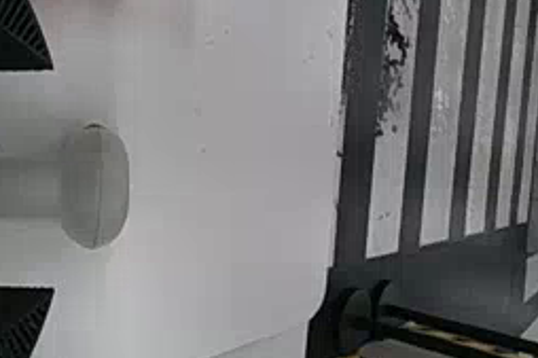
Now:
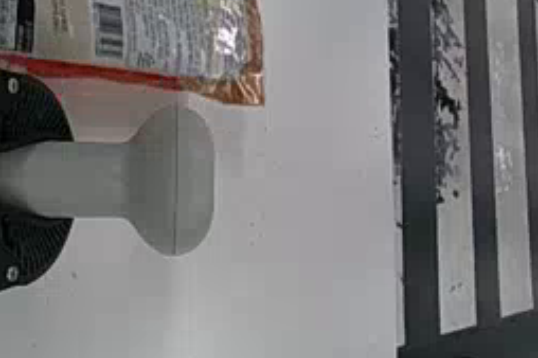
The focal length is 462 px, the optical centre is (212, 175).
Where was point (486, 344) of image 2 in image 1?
[403, 269]
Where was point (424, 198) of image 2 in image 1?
[365, 130]
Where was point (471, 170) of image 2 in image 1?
[411, 108]
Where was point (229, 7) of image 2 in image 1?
out of view
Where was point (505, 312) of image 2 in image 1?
[423, 241]
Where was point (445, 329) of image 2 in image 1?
[370, 254]
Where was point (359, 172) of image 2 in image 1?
[309, 77]
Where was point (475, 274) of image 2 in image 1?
[402, 205]
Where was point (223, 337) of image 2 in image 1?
[160, 227]
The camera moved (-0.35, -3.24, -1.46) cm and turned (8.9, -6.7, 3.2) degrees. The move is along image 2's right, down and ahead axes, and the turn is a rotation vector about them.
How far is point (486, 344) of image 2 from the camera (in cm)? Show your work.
In image 1: (403, 269)
Lens distortion: small
With the camera's turn undone = (403, 269) rotated by (-8.9, 6.7, -3.2) degrees = (488, 341)
Shift in y = 341 − 344 = -3 px, too small to triangulate
Depth ≈ 244.4 cm
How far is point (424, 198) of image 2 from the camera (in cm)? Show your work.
In image 1: (365, 130)
Lens distortion: small
With the camera's turn undone = (365, 130) rotated by (-8.9, 6.7, -3.2) degrees = (426, 191)
Shift in y = 191 − 198 = -7 px, too small to triangulate
Depth ≈ 213.3 cm
